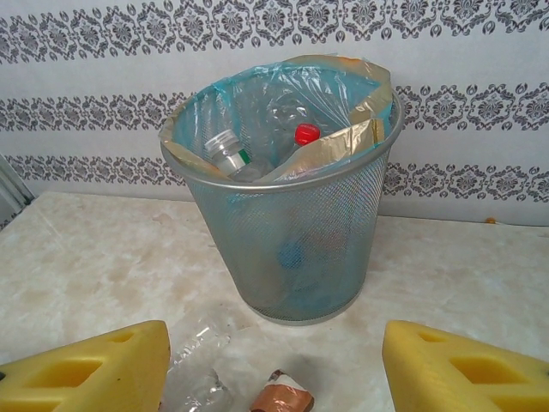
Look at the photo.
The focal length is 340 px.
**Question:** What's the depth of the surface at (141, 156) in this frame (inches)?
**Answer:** It's 26.8 in away.

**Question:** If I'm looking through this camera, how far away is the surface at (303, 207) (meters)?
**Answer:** Approximately 0.296 m.

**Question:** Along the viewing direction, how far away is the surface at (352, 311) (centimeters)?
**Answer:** Estimated at 49.3 cm.

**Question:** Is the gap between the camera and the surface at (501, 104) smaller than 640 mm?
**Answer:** yes

